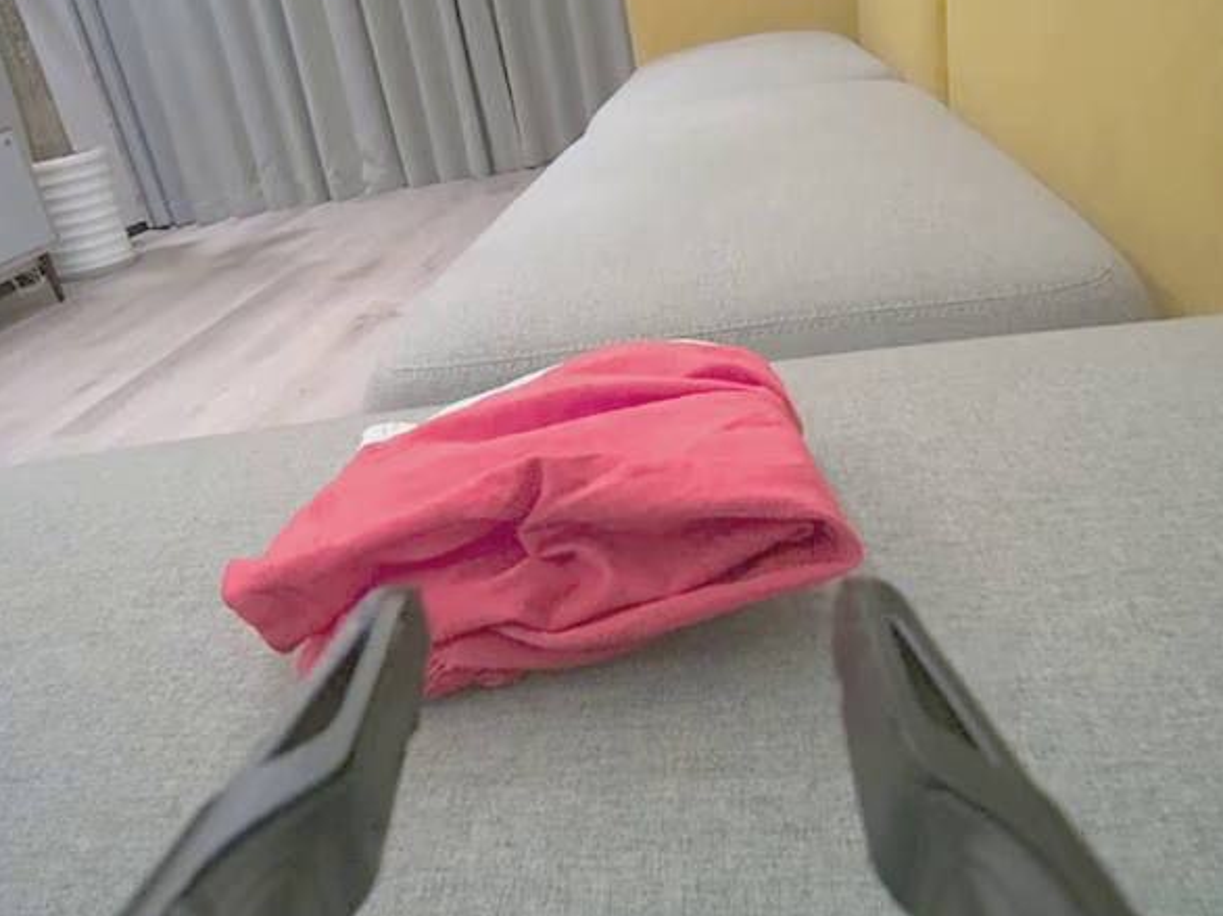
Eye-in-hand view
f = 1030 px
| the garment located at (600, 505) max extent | 15.4 cm |
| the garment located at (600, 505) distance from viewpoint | 24.6 cm |
